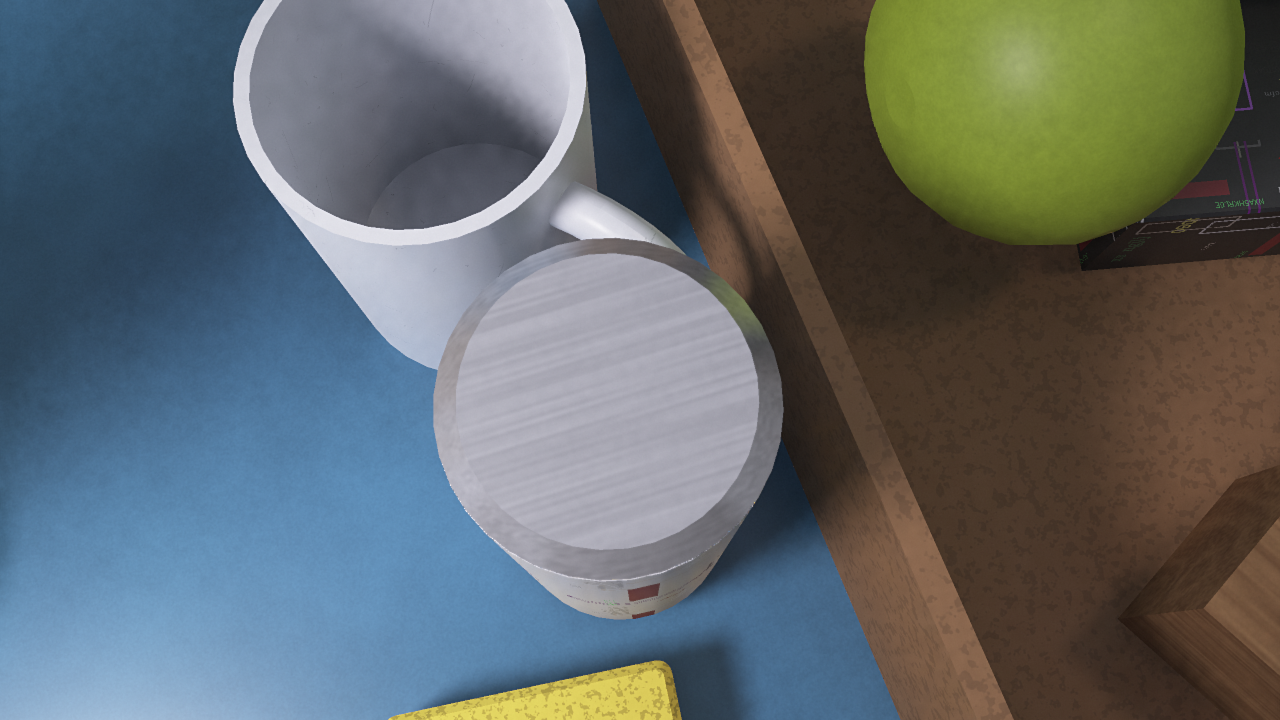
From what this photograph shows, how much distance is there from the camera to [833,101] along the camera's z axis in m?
0.337

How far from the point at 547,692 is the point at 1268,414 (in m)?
0.195

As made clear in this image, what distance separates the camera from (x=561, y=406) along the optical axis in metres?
0.181

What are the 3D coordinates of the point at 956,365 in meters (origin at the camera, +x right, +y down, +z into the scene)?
(0.082, 0.001, 0.318)

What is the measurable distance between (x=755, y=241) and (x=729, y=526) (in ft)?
0.315

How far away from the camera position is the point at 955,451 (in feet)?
1.025

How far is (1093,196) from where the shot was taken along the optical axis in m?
0.245

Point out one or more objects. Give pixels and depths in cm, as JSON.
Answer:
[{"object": "can", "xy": [609, 420], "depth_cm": 18.1}]

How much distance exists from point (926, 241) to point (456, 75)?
0.130m

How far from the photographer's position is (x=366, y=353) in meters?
0.322

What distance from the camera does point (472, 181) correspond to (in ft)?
1.082

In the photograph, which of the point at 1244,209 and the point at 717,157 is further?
the point at 1244,209

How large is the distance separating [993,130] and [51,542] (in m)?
0.246

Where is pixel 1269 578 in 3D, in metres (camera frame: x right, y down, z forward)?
(0.132, 0.046, 0.257)

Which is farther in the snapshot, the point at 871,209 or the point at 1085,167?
the point at 871,209

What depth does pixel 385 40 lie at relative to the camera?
0.273m

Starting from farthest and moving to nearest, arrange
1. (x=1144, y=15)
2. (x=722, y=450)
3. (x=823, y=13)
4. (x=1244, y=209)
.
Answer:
(x=823, y=13), (x=1244, y=209), (x=1144, y=15), (x=722, y=450)

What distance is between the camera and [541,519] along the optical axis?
0.582 feet
